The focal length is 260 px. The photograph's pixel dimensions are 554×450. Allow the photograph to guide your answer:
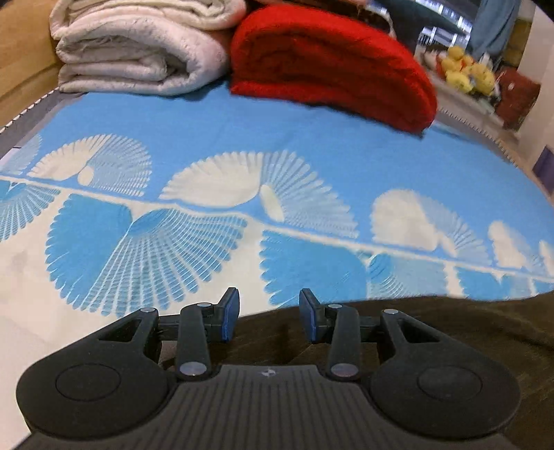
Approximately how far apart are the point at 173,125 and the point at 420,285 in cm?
50.7

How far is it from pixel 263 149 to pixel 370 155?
0.755 ft

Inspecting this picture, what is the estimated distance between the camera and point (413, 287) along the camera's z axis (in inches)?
11.58

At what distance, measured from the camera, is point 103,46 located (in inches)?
17.21

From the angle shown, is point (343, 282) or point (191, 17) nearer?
point (343, 282)

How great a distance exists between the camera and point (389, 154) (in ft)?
1.683

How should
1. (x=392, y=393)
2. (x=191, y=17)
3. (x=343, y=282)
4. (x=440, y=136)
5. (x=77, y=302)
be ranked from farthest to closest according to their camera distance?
(x=440, y=136)
(x=191, y=17)
(x=343, y=282)
(x=77, y=302)
(x=392, y=393)

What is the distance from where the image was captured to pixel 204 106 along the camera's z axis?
52.2 cm

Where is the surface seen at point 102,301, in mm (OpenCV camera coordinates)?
(-174, 73, 217)

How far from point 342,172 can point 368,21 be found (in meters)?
0.483

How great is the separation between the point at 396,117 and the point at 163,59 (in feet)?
2.043

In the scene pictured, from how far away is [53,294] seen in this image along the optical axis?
205mm

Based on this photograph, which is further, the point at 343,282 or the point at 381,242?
the point at 381,242

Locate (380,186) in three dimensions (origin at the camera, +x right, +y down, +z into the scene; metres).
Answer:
(0.197, -0.080, 0.425)

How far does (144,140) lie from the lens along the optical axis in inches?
16.07

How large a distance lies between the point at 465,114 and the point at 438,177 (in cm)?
88.3

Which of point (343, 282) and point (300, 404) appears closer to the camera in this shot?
point (300, 404)

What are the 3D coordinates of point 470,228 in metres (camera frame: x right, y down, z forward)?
(0.404, -0.005, 0.402)

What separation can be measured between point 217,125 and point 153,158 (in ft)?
0.509

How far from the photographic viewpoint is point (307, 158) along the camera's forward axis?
0.436m

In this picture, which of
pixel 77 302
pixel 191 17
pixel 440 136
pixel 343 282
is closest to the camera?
pixel 77 302

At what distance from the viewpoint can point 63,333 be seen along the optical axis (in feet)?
0.598

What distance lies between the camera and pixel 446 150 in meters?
0.629
